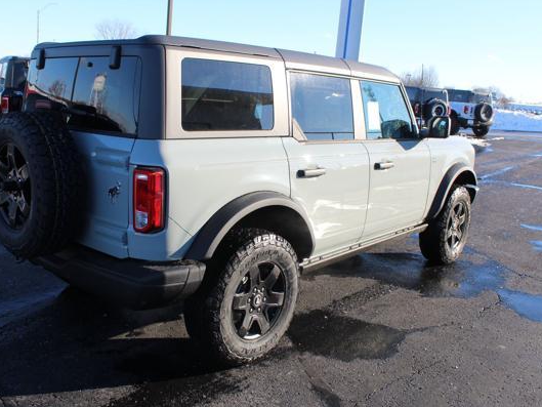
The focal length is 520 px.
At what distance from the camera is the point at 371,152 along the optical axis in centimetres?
423

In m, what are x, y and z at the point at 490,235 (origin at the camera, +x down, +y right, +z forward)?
(0.44, 3.03, 7.21)

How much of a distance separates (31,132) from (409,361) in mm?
2838

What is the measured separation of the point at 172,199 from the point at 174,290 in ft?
1.66

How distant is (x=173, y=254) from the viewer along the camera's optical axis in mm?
2903

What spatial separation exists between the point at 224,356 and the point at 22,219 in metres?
1.54

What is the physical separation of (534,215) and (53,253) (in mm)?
7996

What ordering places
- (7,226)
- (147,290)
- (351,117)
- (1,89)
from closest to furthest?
(147,290)
(7,226)
(351,117)
(1,89)

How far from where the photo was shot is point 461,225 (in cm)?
582

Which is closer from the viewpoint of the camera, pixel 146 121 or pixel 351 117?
pixel 146 121

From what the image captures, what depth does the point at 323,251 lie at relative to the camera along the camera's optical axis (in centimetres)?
402

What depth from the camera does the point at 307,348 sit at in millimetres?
3650

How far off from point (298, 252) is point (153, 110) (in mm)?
1573

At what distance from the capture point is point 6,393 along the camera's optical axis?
9.38ft

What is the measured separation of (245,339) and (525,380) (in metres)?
1.86

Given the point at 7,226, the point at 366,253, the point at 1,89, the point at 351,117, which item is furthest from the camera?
the point at 1,89

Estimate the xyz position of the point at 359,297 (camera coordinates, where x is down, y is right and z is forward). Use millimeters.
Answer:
(847, 791, 4660)

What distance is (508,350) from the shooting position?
3.86m

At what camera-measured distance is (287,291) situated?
11.6 feet

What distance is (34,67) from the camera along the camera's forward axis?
12.3 feet

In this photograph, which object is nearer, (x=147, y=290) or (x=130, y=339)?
(x=147, y=290)

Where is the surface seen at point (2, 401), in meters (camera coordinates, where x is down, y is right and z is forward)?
(1.08, -1.46, 2.78)

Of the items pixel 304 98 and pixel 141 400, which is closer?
pixel 141 400
